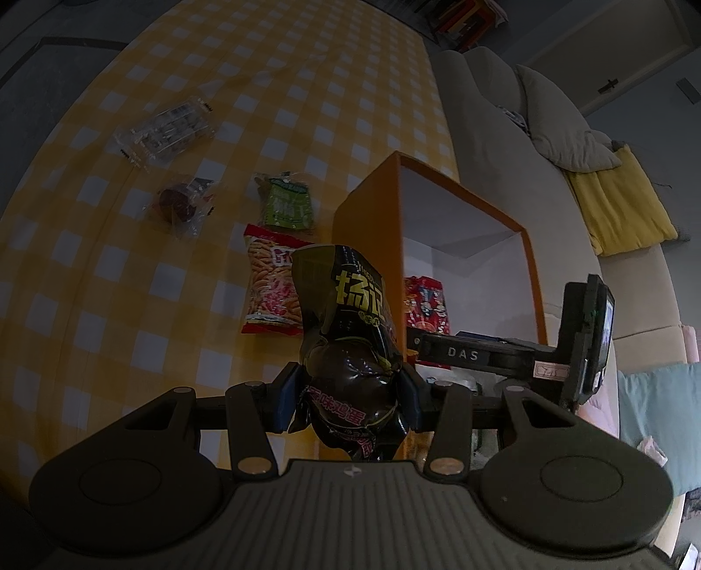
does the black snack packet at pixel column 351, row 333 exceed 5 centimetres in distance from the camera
Yep.
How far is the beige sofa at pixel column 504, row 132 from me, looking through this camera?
78.4 centimetres.
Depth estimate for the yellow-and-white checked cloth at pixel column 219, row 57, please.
Depth: 33.8 centimetres.
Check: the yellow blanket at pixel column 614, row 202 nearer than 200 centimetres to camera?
Yep.
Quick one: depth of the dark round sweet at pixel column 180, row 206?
Around 23.7 centimetres.
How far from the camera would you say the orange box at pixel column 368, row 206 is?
Roughly 28.2 centimetres.
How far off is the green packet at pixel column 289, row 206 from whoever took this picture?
Roughly 29.6 centimetres from the viewpoint.
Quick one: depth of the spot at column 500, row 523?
4.3 centimetres.
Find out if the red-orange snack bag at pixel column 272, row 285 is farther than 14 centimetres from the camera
Yep.
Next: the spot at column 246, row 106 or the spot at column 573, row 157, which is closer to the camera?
The spot at column 246, row 106 is nearer the lens.
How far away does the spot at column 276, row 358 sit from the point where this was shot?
27.1 centimetres from the camera.
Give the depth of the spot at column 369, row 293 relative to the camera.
I'd estimate 13.1 centimetres.
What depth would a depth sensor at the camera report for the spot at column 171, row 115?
Around 26.4 centimetres.
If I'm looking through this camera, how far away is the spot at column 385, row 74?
Approximately 52.8 centimetres.
